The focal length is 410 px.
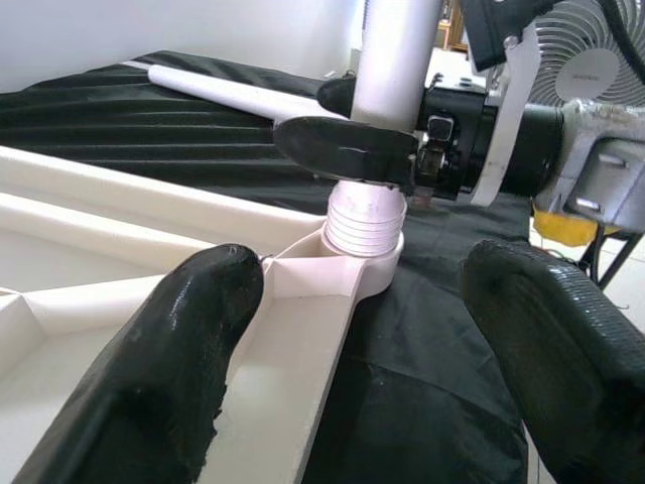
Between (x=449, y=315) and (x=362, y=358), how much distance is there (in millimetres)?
70

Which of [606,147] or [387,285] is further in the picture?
[387,285]

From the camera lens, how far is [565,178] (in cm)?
17.8

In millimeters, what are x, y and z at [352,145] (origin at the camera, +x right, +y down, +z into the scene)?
(11, -42, 175)

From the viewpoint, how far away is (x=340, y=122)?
0.578 ft

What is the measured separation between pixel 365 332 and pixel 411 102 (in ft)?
0.431

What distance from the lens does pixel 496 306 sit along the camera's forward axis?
0.083 meters

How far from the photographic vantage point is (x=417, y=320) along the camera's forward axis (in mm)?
257

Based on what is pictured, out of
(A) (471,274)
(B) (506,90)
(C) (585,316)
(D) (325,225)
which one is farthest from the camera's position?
(D) (325,225)

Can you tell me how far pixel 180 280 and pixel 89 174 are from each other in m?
0.289

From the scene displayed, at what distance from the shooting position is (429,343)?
24.2cm

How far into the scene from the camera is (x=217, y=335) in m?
0.074

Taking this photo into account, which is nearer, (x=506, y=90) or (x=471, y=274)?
(x=471, y=274)

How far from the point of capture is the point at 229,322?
0.081 m

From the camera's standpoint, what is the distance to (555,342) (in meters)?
0.065

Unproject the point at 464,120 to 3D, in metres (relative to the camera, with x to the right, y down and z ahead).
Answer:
(0.060, -0.054, 0.179)

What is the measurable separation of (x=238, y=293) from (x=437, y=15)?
6.02 inches

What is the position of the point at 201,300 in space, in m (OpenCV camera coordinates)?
(-0.022, 0.010, 0.072)

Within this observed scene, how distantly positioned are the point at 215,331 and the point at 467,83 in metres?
0.164

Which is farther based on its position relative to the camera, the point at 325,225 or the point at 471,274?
the point at 325,225

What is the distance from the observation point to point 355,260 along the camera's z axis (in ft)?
0.771

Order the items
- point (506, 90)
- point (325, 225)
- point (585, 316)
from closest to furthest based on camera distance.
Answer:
point (585, 316), point (506, 90), point (325, 225)

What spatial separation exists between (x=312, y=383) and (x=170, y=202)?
0.177 m
